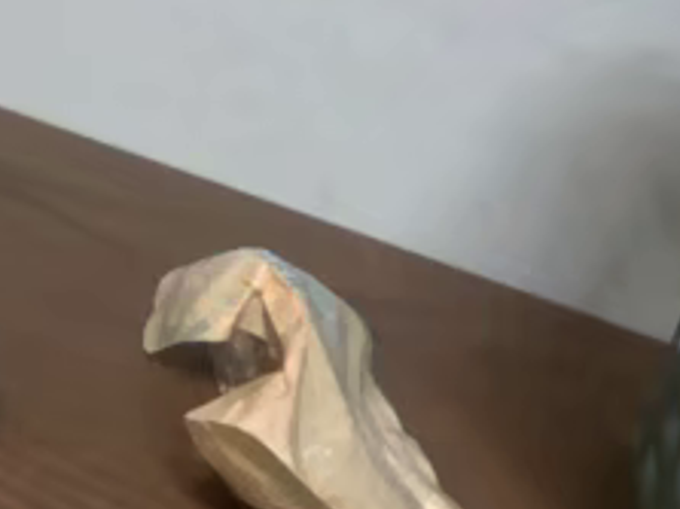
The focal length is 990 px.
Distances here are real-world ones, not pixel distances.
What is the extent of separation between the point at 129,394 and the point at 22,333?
0.194ft

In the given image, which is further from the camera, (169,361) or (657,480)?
(169,361)

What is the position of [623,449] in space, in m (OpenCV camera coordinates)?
(0.135, 0.096, 0.514)

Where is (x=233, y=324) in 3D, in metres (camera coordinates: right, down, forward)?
(-0.045, 0.029, 0.407)

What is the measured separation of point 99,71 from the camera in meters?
0.62

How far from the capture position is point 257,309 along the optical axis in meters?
0.40

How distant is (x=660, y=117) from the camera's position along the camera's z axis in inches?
23.36

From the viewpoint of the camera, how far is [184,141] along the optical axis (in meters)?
0.64

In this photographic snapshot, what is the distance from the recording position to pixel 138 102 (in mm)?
628

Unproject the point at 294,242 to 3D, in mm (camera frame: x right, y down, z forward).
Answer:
(-29, -7, 599)

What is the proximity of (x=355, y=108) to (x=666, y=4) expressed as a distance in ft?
0.56

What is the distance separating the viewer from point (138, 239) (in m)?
0.54

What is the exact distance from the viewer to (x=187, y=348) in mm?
457

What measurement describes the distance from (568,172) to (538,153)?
20mm

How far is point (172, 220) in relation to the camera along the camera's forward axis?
57.3cm

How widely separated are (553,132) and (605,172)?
1.48 inches

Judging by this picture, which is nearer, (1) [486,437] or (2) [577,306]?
(1) [486,437]

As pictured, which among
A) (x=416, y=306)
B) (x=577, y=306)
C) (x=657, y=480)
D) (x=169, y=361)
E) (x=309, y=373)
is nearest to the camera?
(x=309, y=373)

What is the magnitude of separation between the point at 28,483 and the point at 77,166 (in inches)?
11.54

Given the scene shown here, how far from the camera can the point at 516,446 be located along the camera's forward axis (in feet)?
1.59

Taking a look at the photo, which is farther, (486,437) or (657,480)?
(486,437)

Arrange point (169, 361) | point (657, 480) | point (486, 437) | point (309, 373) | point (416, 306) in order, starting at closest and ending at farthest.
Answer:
point (309, 373) → point (657, 480) → point (169, 361) → point (486, 437) → point (416, 306)

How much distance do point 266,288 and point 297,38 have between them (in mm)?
240
